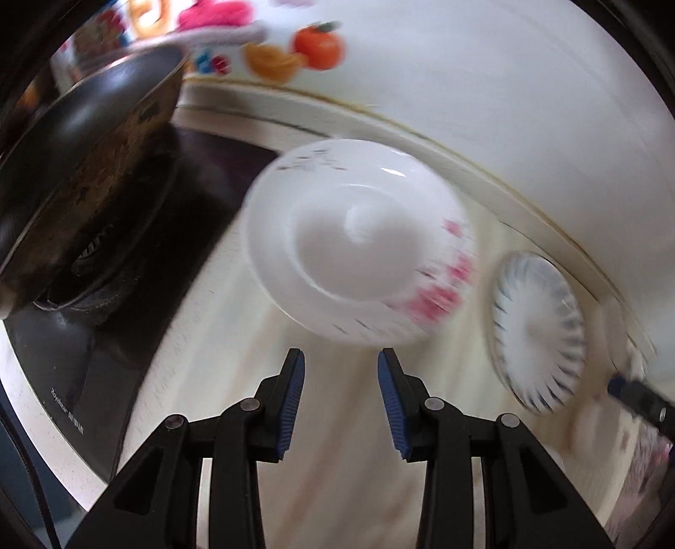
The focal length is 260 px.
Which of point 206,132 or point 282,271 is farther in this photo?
point 206,132

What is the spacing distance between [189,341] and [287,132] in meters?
0.264

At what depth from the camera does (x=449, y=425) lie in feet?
0.200

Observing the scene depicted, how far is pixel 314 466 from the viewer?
173 mm

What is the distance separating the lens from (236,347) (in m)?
0.195

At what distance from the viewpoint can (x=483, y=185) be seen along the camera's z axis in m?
0.261

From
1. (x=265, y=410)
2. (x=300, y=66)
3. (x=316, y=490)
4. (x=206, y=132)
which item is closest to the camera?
(x=265, y=410)

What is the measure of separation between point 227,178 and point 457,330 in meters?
0.286

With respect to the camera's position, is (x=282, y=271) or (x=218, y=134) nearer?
(x=282, y=271)

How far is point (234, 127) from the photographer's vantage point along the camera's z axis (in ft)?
0.899

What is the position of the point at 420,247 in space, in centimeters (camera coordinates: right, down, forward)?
(8.3, -4.0, 25.2)

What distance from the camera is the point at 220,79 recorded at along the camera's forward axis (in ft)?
0.807

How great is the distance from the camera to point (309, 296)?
21.8cm

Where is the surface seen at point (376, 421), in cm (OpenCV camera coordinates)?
(3.0, 11.2, 19.3)

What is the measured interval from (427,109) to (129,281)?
348 millimetres

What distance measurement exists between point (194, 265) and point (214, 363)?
0.090 meters

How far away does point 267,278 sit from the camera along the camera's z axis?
0.202m

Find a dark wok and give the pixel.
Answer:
(85, 169)

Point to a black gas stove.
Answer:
(85,359)

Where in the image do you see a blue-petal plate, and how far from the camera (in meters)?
(538,334), 0.249 meters
